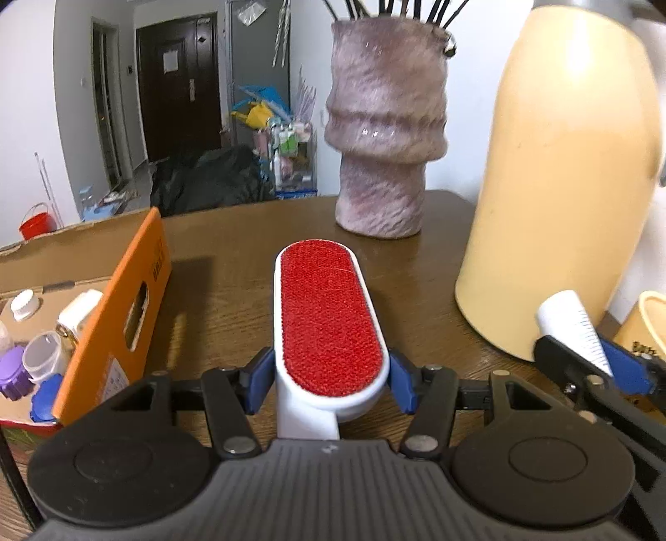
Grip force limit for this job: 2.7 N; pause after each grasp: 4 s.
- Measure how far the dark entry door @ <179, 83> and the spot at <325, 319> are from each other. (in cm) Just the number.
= 465.4
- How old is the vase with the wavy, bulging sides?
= Can't tell from the photo.
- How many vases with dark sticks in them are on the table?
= One.
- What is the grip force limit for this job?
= 2.7 N
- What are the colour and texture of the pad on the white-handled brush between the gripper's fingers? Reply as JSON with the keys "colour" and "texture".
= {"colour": "red", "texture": "fuzzy"}
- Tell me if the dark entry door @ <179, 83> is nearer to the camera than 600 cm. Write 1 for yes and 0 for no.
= 1
